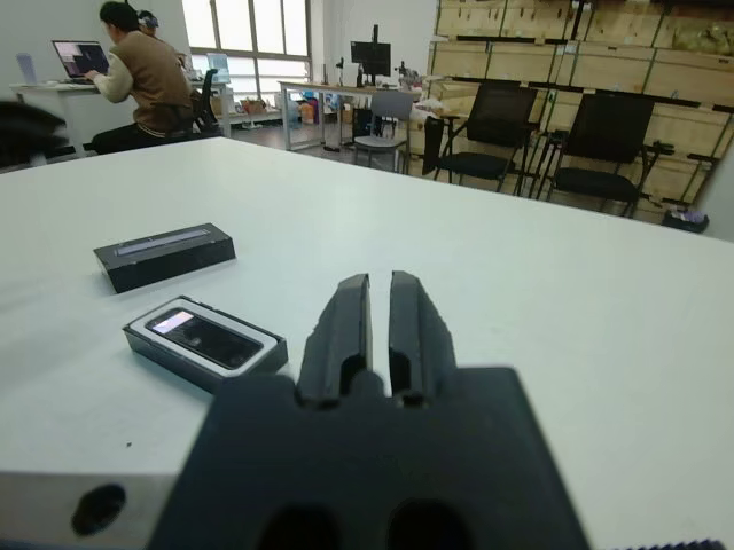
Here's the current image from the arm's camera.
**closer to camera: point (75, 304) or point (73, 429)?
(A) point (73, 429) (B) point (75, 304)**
A

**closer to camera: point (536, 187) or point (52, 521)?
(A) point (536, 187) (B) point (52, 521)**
B

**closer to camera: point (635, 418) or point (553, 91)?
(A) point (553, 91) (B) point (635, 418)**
B

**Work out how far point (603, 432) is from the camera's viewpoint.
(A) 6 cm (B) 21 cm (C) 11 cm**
B

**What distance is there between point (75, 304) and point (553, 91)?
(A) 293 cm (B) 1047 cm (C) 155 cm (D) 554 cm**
A

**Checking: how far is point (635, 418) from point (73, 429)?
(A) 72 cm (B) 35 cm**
B

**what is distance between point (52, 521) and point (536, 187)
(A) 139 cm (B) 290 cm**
B

